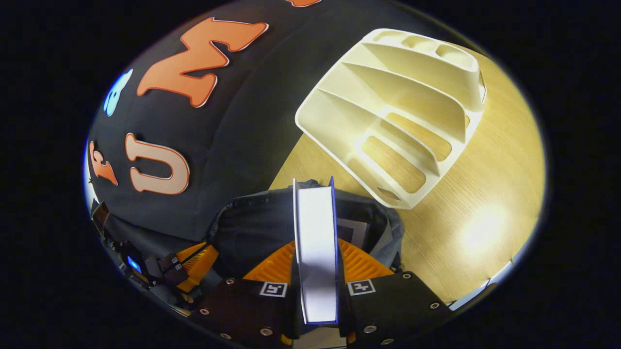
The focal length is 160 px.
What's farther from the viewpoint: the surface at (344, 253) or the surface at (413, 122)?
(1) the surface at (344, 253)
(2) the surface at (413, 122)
(2) the surface at (413, 122)

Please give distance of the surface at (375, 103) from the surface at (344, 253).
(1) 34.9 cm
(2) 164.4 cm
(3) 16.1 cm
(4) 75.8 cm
(1) 34.9 cm

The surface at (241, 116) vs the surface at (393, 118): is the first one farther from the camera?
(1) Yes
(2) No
(1) Yes

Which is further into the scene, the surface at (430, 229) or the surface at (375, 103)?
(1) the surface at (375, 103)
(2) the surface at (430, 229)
(1) the surface at (375, 103)

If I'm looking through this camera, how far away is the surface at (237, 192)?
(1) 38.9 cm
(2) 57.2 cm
(2) 57.2 cm

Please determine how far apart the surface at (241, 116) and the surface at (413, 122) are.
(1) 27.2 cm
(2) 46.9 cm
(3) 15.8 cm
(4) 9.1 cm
(2) 46.9 cm

